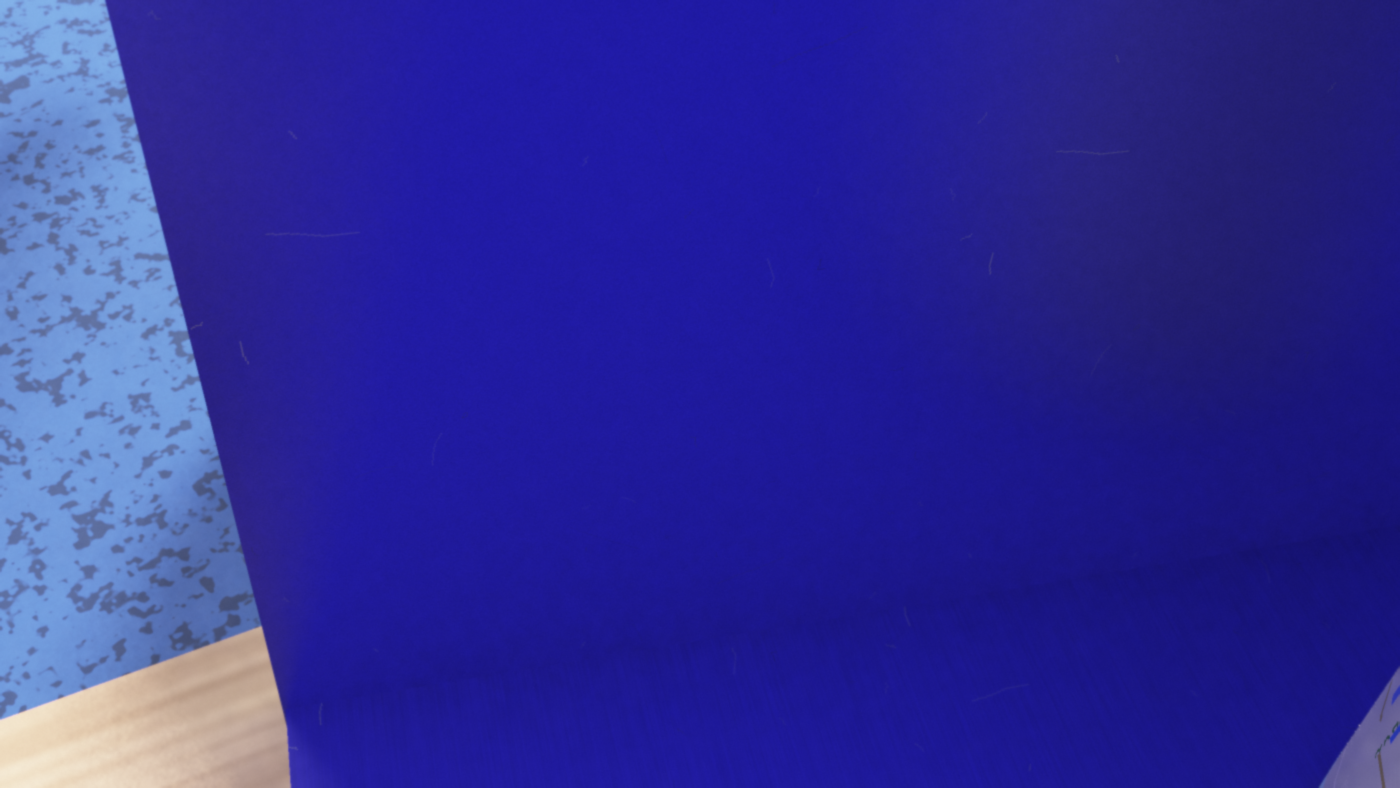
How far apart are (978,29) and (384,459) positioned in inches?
3.68

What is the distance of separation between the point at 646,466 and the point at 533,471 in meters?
0.016

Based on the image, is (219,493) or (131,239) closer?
(219,493)

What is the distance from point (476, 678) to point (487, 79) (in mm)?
113

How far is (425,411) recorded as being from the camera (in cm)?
20.0

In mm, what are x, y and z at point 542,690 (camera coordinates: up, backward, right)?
(-47, -245, -25)

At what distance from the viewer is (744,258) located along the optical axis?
19.4 centimetres

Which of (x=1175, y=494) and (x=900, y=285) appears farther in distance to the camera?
(x=1175, y=494)

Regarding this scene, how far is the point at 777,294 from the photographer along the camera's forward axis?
20.0 centimetres

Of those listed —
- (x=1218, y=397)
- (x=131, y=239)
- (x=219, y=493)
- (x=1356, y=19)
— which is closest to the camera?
(x=1356, y=19)

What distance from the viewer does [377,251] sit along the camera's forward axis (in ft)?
0.589

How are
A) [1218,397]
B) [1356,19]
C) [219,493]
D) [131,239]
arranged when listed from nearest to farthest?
[1356,19] < [1218,397] < [219,493] < [131,239]

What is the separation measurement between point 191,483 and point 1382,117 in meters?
0.206

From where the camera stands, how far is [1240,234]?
21.3 cm

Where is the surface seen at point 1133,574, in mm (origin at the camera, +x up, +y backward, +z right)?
(-31, -268, 75)

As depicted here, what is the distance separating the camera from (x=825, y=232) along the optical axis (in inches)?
7.64

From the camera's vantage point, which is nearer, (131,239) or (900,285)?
(900,285)

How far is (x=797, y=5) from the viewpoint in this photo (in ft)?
0.553

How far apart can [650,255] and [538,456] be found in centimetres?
3.7

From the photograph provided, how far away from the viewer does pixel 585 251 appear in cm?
18.7

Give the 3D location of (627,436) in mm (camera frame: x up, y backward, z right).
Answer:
(-6, -213, -10)

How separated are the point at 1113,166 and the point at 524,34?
80mm

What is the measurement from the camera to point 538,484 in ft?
0.708
